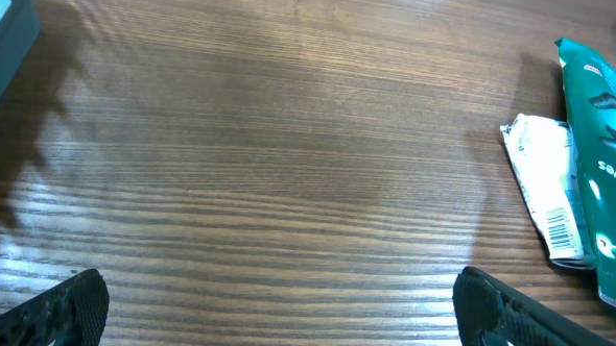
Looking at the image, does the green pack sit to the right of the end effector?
Yes

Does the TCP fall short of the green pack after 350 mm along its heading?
No

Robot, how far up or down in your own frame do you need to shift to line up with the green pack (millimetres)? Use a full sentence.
The gripper-frame vertical offset from the gripper line to the green pack comes out to 15 mm up.

